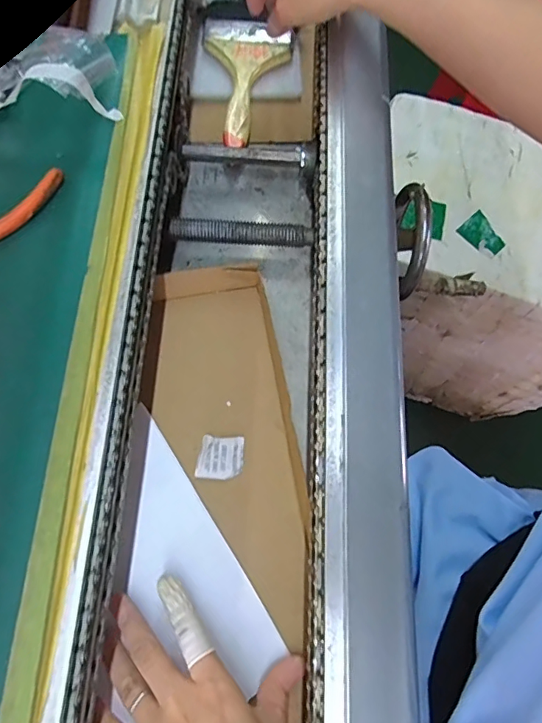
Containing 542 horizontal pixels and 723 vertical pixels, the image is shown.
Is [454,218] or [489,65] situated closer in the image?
[489,65]

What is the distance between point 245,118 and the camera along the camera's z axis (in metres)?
0.476

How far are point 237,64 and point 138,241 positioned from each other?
0.287 meters

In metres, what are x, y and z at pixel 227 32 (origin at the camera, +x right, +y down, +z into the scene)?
(-0.047, -0.356, 0.511)

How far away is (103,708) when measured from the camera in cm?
29.8

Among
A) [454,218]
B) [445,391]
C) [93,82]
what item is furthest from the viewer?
[445,391]

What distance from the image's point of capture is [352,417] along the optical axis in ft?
0.930

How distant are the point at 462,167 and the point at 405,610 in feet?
2.046

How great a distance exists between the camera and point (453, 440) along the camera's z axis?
1136 millimetres

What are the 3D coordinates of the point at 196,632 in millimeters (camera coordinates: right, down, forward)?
(-48, 175, 305)

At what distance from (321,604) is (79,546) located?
0.136 m

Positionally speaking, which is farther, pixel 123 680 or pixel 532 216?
pixel 532 216

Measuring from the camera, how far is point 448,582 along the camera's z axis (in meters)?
0.359

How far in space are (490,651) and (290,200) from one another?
397 millimetres

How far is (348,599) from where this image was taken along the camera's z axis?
0.829ft

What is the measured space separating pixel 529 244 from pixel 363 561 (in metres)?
0.547

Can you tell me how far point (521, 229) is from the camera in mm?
638

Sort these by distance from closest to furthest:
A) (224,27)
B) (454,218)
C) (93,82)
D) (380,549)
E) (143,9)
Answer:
(380,549), (93,82), (143,9), (224,27), (454,218)

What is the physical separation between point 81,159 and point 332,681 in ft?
1.193

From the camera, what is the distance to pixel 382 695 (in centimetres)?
23.6

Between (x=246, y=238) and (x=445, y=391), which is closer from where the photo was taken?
(x=246, y=238)

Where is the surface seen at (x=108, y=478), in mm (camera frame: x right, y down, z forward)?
(-96, 69, 279)

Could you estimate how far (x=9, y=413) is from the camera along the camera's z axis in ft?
0.930
